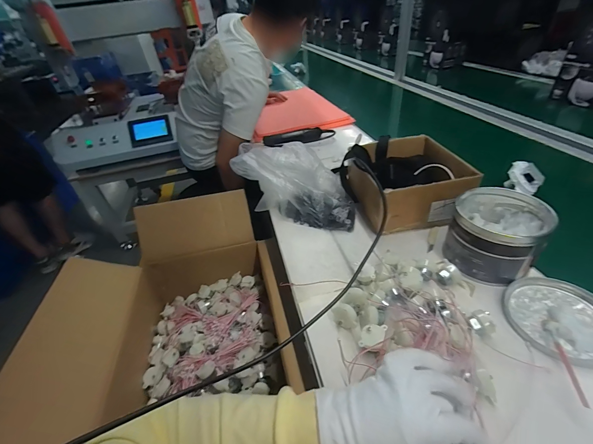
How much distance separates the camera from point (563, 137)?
76.4 centimetres

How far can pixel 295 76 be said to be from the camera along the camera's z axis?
1.83 m

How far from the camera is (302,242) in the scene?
22.22 inches

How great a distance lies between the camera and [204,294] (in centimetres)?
70.7

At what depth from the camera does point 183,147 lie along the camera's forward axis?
1042 millimetres

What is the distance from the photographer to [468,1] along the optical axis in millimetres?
1321

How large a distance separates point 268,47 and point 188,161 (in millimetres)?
497

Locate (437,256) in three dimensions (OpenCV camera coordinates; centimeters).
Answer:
(24.7, 6.0, 49.2)

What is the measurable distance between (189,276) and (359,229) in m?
0.45

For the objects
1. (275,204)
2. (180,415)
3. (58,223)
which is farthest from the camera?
(58,223)

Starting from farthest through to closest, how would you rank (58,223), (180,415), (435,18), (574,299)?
(58,223)
(435,18)
(574,299)
(180,415)

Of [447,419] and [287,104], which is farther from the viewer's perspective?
[287,104]

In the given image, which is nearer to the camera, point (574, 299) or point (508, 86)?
point (574, 299)

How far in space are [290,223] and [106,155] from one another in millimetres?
1278

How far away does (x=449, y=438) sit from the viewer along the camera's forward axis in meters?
0.24

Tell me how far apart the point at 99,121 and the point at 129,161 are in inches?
8.86

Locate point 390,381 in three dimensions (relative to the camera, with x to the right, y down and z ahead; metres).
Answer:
(0.093, 0.158, 0.278)

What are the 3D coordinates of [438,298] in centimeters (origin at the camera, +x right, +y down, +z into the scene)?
(20.3, 11.0, 40.3)

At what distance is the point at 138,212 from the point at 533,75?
1.64 meters

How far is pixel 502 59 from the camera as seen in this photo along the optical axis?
1481 millimetres

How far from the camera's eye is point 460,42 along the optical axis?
1.43 metres

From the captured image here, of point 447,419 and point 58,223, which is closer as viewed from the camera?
point 447,419

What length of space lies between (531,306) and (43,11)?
6.889ft
